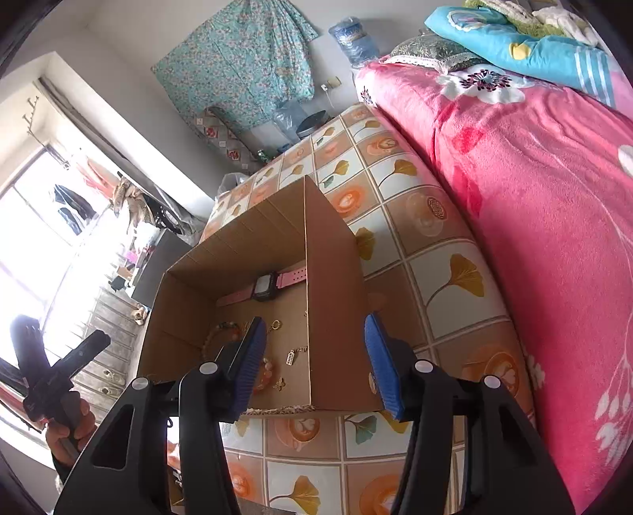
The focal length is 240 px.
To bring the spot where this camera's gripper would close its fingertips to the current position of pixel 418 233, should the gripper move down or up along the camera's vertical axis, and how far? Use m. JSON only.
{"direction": "up", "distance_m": 0.068}

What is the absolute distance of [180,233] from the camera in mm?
1901

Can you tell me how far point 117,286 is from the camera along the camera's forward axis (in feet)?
5.300

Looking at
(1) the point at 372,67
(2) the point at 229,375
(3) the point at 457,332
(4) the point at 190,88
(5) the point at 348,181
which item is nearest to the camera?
(2) the point at 229,375

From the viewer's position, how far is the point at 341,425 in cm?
19.3

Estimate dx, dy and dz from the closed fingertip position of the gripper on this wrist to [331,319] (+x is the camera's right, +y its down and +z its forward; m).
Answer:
(0.011, 0.002, 0.034)

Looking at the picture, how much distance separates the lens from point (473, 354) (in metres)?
0.159

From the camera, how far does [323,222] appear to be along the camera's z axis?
0.222 meters

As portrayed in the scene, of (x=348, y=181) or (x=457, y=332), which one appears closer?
(x=457, y=332)

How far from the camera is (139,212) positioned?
1.652m

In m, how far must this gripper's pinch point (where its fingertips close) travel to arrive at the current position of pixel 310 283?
0.035

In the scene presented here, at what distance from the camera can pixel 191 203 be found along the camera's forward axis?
1803 mm

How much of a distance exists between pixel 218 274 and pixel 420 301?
0.297 m

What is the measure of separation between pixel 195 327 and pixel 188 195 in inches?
67.42

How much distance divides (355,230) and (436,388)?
0.875 ft

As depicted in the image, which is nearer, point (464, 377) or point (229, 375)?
point (229, 375)

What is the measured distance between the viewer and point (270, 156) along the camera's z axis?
199.6cm

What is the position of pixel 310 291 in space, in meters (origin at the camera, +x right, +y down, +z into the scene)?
(-0.002, 0.018, 0.152)

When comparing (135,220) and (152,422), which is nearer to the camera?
(152,422)

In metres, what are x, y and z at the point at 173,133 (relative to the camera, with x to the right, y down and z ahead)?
(-1.148, -1.049, 1.548)

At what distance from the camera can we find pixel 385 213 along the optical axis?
29.7 centimetres

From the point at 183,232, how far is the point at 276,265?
191.0cm

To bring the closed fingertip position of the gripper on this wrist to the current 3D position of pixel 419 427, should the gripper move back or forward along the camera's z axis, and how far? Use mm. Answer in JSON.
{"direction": "back", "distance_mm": 79}

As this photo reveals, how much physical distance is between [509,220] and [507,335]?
10.7cm

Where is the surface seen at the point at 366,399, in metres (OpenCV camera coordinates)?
(0.041, 0.105, 0.162)

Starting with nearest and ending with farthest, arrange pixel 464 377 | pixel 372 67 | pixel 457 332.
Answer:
1. pixel 464 377
2. pixel 457 332
3. pixel 372 67

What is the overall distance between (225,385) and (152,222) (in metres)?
2.106
